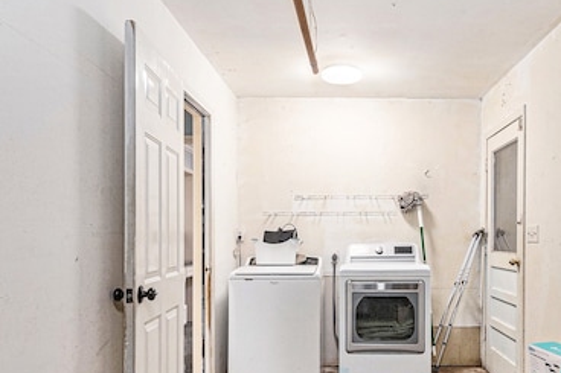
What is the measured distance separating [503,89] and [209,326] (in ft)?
9.32

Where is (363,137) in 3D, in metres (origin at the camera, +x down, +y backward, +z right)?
(-0.42, -4.06, 0.75)

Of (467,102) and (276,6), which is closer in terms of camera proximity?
(276,6)

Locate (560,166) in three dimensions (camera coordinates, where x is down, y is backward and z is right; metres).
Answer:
(-0.11, -2.43, 1.58)

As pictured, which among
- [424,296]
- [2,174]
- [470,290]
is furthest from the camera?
[470,290]

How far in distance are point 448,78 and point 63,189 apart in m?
2.88

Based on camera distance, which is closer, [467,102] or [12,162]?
[12,162]

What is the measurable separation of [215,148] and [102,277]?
184cm

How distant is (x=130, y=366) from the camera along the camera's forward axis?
1.81m

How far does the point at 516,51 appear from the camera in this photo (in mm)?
2955

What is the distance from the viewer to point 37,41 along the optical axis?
1.54 metres

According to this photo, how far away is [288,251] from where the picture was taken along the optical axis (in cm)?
361

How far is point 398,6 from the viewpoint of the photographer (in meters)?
2.46

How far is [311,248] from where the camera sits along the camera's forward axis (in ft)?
13.2

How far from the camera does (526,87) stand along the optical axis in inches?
117

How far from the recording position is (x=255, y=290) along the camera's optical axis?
3334 millimetres

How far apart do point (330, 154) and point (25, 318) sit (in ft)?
9.82

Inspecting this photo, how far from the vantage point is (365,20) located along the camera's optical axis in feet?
8.65

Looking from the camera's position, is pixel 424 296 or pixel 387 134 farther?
pixel 387 134

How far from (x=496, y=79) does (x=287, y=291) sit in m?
2.31

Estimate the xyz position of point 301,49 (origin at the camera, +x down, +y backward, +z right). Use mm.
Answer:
(-875, -3087, 152)

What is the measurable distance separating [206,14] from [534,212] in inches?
90.2

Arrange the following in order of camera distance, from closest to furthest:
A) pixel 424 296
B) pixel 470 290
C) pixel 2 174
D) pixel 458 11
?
pixel 2 174 → pixel 458 11 → pixel 424 296 → pixel 470 290
